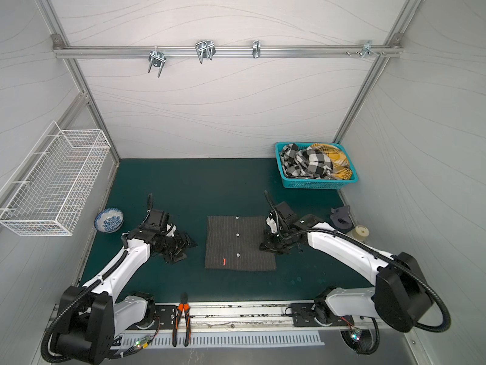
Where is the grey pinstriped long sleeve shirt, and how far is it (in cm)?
(228, 247), 88.1 cm
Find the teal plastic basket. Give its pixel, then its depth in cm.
(288, 183), 107.2 cm
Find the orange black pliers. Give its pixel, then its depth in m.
(184, 305), 0.766 m
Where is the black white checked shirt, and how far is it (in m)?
(310, 162), 1.051 m
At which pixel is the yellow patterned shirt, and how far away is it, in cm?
(340, 163), 108.3 cm
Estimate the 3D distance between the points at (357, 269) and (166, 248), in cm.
52.1
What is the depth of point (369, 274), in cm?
46.6
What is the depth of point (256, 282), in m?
0.83
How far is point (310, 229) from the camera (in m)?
0.59
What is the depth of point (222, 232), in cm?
92.9
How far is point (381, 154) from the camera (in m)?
0.89
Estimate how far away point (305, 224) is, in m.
0.62
